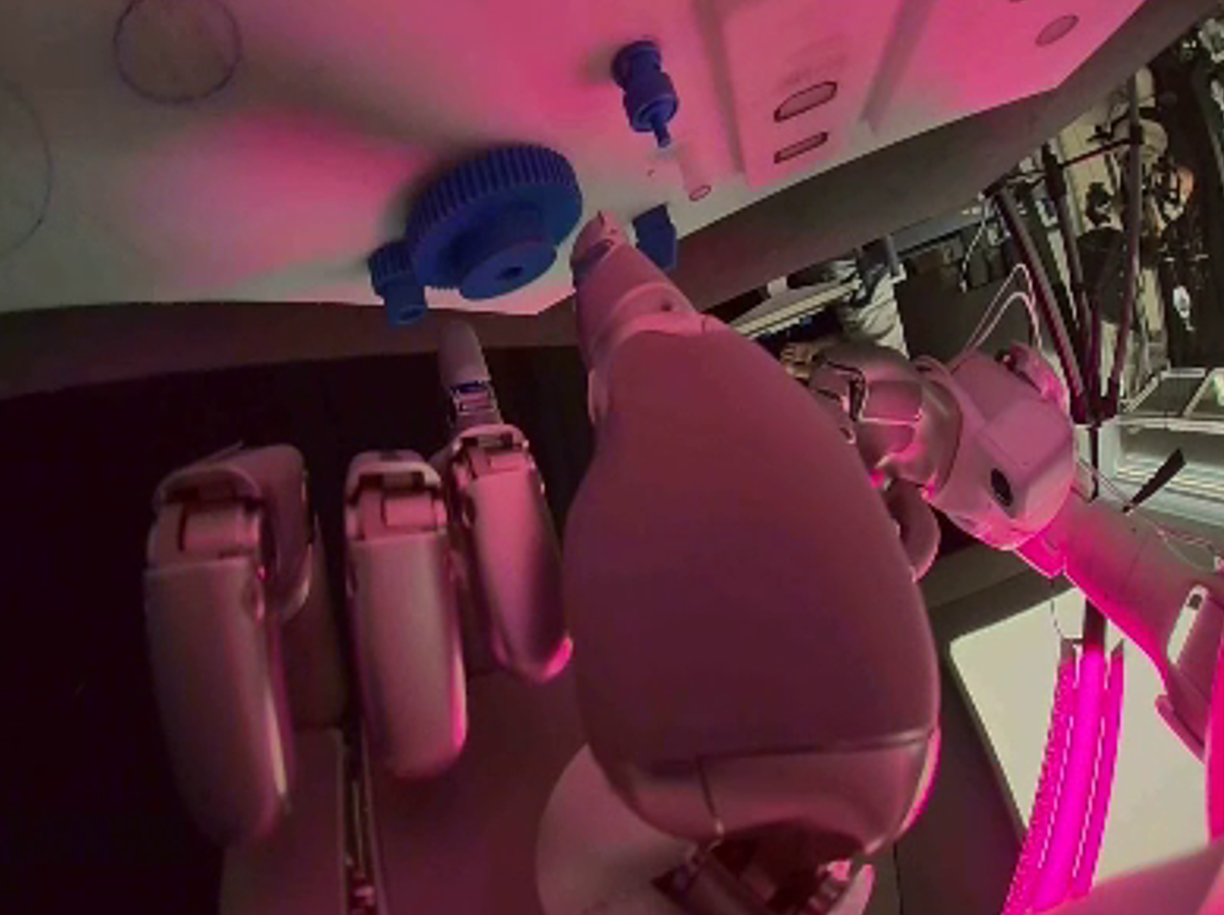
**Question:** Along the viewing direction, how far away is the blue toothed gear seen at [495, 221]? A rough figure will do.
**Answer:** Roughly 5 in.

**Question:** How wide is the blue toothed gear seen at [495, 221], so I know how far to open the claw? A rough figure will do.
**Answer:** About 2 in.

